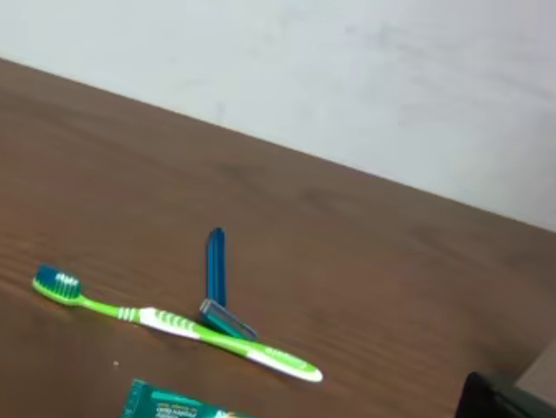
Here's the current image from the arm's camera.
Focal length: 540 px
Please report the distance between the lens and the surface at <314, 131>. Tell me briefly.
Looks like 61.7 centimetres.
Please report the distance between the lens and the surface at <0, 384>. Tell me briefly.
Looks like 25.2 centimetres.
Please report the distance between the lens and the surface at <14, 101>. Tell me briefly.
Looks like 50.5 centimetres.
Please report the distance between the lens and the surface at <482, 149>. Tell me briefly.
Looks like 62.1 centimetres.
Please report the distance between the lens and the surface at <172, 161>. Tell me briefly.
Looks like 51.0 centimetres.
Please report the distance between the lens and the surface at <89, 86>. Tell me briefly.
Looks like 59.7 centimetres.
